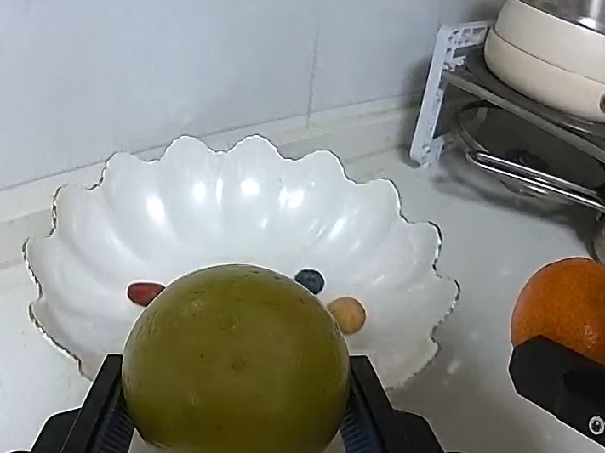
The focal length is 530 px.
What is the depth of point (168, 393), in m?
0.089
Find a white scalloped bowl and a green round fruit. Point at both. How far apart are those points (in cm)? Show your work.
White scalloped bowl: pixel (178, 214), depth ≈ 43.7 cm
Green round fruit: pixel (234, 360), depth ≈ 8.8 cm
Offset in the image plane ≈ 6.2 cm
Depth offset = 43.7 − 8.8 = 34.9 cm
Distance = √(offset in the image plane² + depth offset²) = √(6.2² + 34.9²) = 35.4 cm
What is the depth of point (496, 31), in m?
0.456
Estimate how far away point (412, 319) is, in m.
0.333
